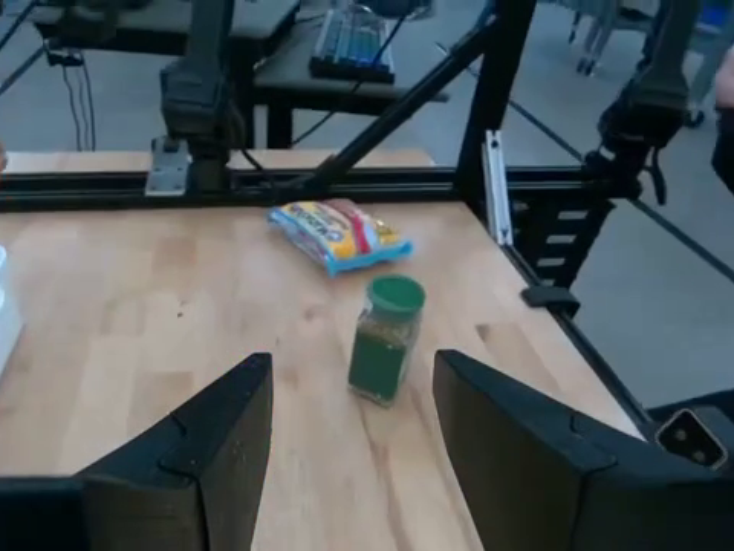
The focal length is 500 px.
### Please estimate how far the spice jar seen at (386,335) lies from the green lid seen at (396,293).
33 mm

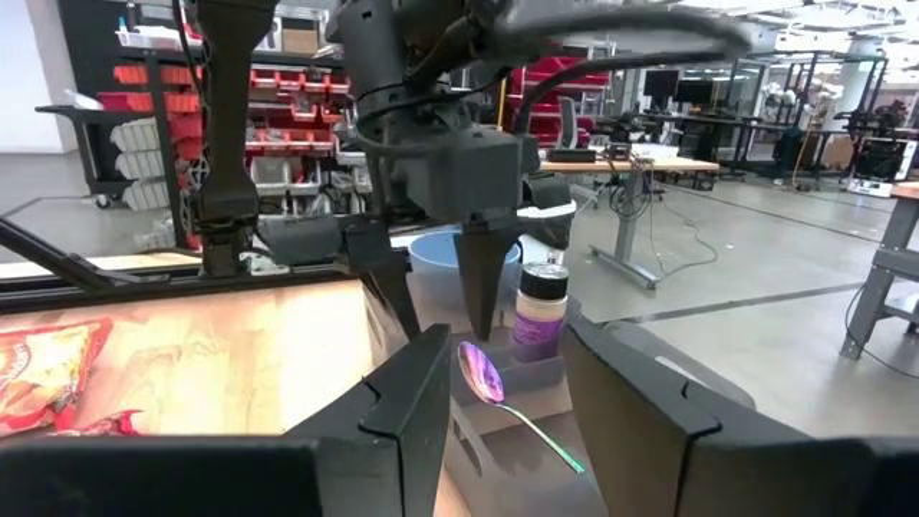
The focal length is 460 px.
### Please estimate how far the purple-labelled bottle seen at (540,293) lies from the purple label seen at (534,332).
39 mm

